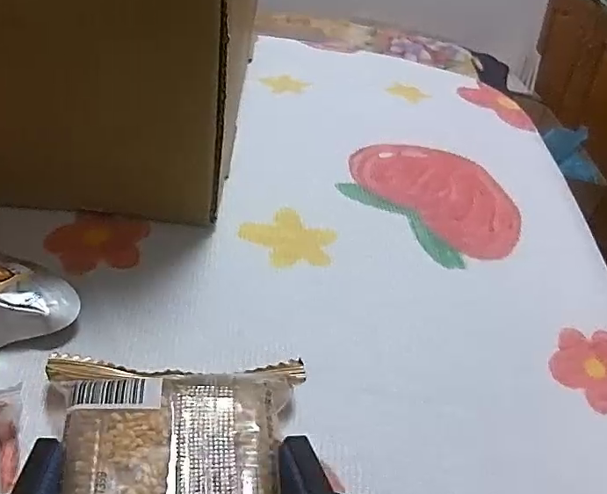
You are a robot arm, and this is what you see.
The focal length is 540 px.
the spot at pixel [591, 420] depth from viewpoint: 14.7 cm
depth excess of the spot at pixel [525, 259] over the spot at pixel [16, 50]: 6.7 cm
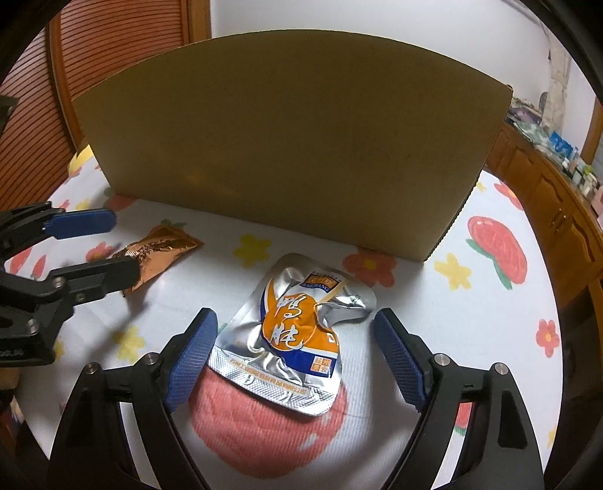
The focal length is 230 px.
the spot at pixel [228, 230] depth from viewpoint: 15.8 cm
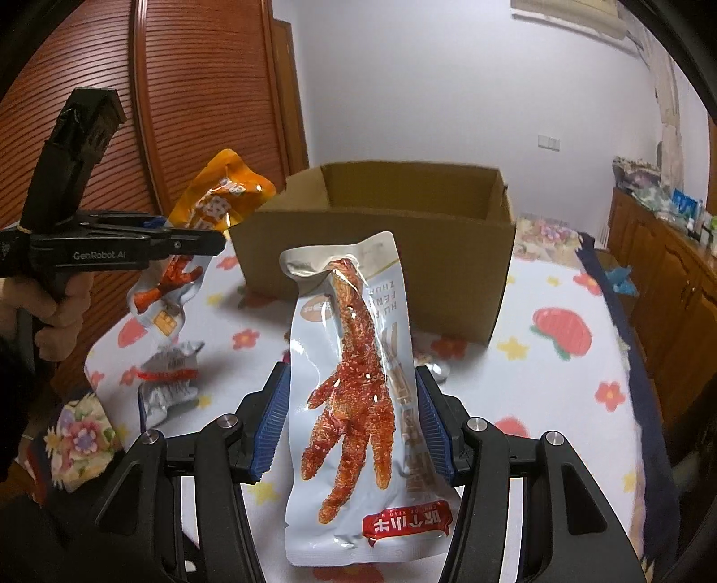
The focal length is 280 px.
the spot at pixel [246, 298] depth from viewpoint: 35.3 cm
